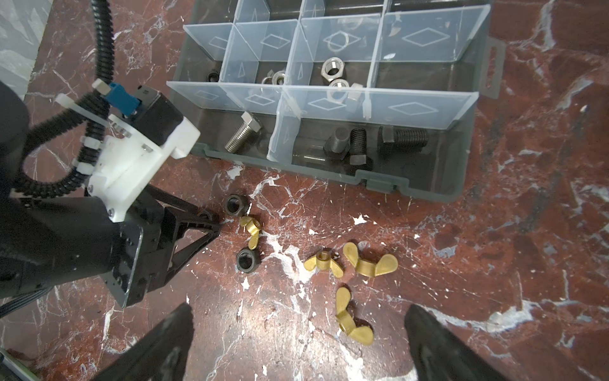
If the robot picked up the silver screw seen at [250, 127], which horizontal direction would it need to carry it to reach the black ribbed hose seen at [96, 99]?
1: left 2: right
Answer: 1: left
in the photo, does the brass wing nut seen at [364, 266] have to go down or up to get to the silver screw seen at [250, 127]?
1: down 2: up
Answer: 2: up
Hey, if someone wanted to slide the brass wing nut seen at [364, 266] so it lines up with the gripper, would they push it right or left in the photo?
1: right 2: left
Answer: 2: left
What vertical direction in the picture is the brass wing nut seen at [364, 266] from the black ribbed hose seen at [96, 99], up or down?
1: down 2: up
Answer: 1: down
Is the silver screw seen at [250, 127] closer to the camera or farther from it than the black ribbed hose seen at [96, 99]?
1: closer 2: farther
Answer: 2: farther
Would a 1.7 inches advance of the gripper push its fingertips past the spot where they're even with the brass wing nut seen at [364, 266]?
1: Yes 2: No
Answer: 2: No
